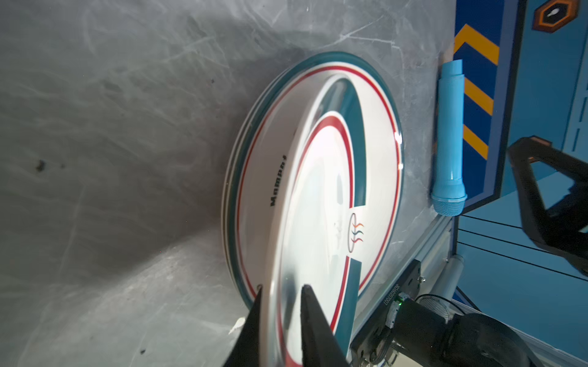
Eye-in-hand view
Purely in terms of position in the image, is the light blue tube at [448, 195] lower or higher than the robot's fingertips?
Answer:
Higher
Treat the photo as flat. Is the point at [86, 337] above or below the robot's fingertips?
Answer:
Below
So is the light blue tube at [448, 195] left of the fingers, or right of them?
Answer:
right
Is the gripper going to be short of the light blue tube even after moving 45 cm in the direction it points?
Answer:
No
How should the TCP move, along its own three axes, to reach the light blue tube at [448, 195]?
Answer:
27.6 cm right, 8.9 cm down, 23.4 cm forward
